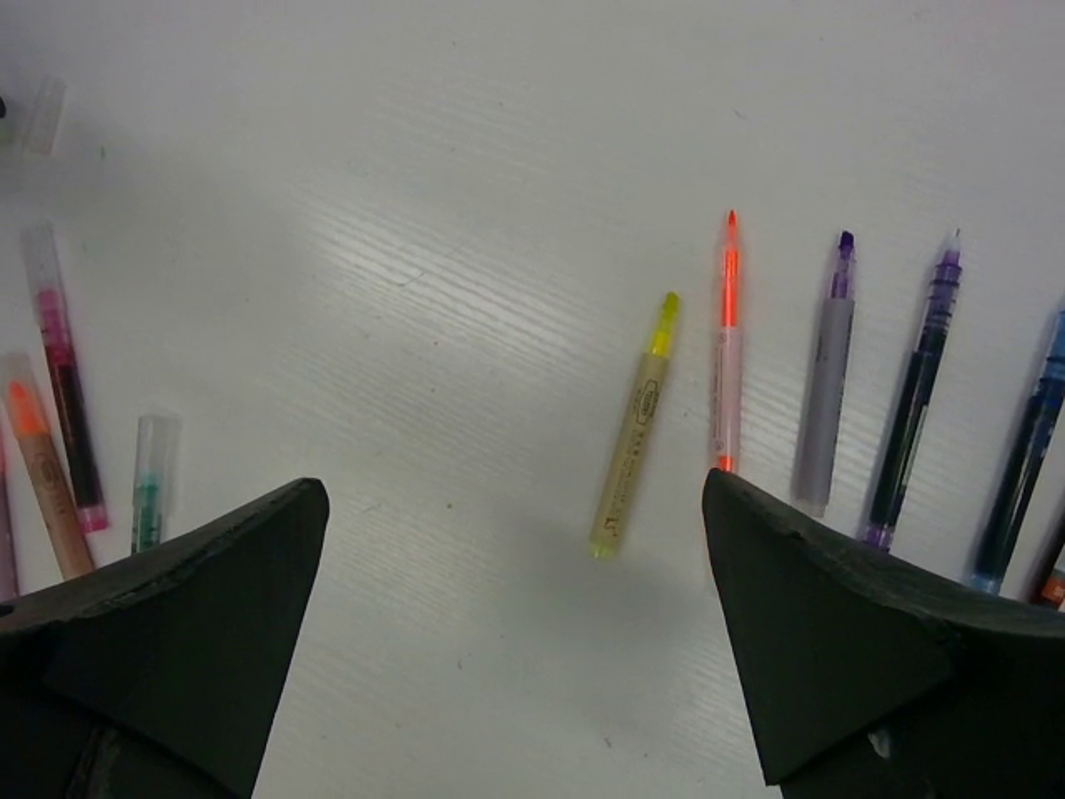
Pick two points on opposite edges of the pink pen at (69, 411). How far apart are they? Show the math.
Physical size ≈ 14.2 cm
Opposite edges: (35, 225), (92, 529)
Size in the image = √((92 - 35)² + (529 - 225)²) = 309 px
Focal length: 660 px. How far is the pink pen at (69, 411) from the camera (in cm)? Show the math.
Distance = focal length · physical size / size in the image = 660 · 14.2 / 309 = 30.3 cm
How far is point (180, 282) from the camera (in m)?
0.286
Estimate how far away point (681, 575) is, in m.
0.251
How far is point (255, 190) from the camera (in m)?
0.281
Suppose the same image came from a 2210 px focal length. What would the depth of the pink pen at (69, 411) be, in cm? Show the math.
Distance = focal length · physical size / size in the image = 2210 · 14.2 / 309 = 101.6 cm
